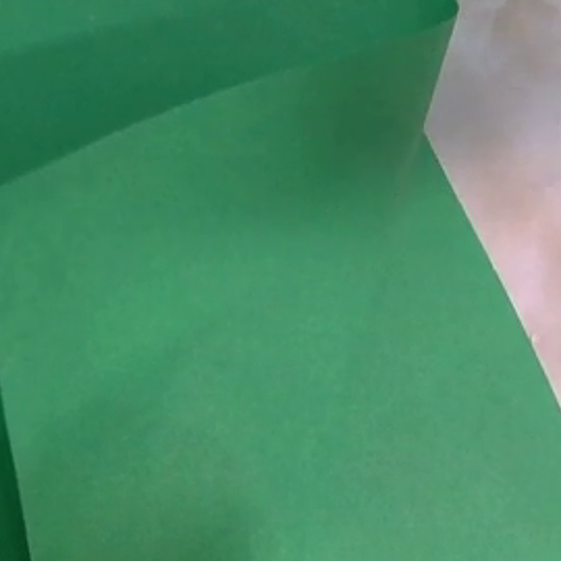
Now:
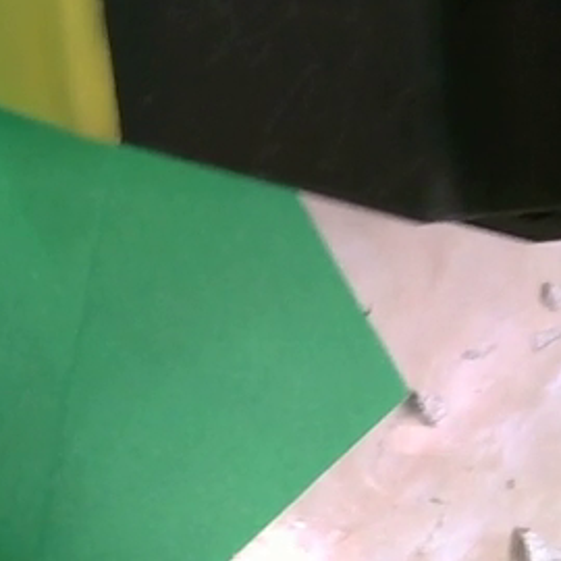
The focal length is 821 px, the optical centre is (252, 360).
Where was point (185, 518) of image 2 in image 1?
out of view
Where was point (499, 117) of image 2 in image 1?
moved
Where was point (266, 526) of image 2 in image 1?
out of view
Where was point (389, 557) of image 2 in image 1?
out of view
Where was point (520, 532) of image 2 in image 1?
out of view
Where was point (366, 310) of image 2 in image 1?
out of view
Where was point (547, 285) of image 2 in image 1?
out of view
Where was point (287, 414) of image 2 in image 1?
out of view
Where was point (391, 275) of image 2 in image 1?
out of view
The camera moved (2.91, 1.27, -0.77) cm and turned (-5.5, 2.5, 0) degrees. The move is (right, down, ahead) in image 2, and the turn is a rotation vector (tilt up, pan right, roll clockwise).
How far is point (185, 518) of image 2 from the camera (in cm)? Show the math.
Same point in image 1: out of view, so can't triangulate
Estimated depth ≈ 12.5 cm
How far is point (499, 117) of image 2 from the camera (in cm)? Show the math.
Same point in image 1: it moved, so can't triangulate
Estimated depth ≈ 7.1 cm
